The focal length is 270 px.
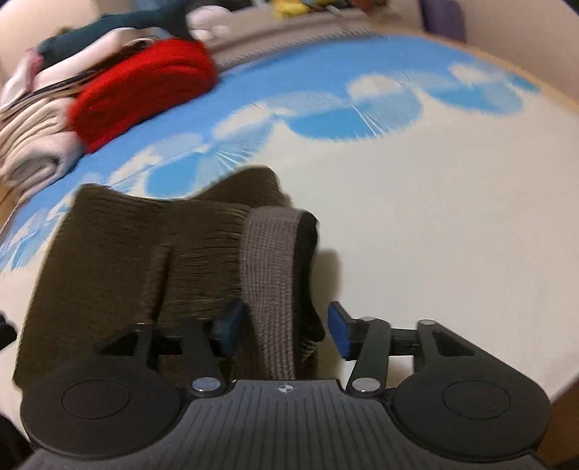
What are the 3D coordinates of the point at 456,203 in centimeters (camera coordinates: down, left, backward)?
(-4.3, -19.2, -26.2)

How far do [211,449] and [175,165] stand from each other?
542 millimetres

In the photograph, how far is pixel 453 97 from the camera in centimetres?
42.8

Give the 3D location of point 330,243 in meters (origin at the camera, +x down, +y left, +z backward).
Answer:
(0.001, -0.045, -0.274)

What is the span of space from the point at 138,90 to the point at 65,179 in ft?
1.486

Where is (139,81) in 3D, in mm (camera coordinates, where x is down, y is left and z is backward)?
(-533, 486, -691)

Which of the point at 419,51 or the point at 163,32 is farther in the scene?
the point at 163,32

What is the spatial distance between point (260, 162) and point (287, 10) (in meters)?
1.162

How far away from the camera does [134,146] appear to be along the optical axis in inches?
26.86

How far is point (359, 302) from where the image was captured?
22.5 cm

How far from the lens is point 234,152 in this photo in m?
0.461

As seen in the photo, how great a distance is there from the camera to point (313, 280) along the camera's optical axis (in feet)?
0.823

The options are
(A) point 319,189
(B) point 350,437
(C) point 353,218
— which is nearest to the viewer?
(B) point 350,437

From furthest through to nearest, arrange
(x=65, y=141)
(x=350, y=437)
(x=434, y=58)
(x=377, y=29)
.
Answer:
(x=377, y=29)
(x=65, y=141)
(x=434, y=58)
(x=350, y=437)

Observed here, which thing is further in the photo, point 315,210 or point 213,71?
point 213,71

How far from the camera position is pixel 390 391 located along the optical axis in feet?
0.182

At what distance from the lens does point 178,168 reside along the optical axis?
1.589ft

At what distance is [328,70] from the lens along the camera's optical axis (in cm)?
67.1

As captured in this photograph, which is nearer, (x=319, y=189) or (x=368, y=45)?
(x=319, y=189)

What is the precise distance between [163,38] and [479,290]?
125.4 cm

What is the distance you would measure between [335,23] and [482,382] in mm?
1534

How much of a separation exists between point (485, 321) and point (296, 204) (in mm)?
245

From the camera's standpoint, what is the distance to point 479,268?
207 mm
